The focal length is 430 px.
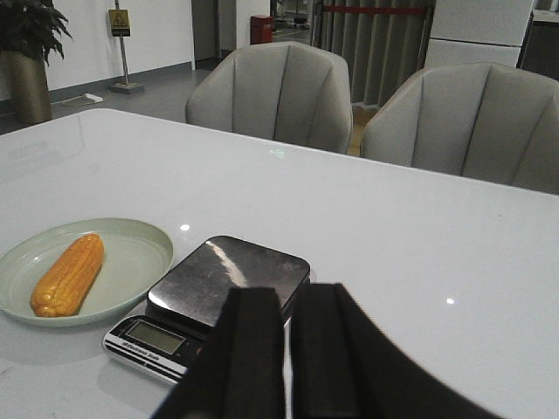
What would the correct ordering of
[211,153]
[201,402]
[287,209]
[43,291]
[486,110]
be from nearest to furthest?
[201,402] → [43,291] → [287,209] → [211,153] → [486,110]

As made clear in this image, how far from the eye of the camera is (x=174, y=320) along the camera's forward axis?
41.8cm

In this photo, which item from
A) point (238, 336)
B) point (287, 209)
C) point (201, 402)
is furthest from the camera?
point (287, 209)

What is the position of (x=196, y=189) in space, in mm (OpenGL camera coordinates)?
(-137, 16, -735)

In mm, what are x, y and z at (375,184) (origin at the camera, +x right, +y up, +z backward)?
(178, 27, -781)

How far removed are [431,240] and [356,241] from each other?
0.354 feet

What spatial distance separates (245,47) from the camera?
1264 millimetres

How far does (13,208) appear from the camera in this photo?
0.658 metres

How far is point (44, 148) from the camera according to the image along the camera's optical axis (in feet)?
2.883

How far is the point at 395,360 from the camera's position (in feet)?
0.252

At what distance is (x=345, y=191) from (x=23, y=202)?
519mm

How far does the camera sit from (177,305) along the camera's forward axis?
0.422 meters

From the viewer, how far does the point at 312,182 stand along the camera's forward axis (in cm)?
77.9

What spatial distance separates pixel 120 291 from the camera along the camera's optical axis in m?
0.486

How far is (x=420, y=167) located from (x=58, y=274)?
2.996 ft

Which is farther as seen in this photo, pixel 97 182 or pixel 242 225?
pixel 97 182

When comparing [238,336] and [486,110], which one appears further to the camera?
[486,110]

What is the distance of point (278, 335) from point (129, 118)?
3.538 feet

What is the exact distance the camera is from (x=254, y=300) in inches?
4.13

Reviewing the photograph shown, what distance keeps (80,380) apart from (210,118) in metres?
0.940

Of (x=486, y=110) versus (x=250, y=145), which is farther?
(x=486, y=110)

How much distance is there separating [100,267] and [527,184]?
90.3 centimetres

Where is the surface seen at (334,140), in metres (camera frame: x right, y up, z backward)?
(0.150, 0.153, -1.111)
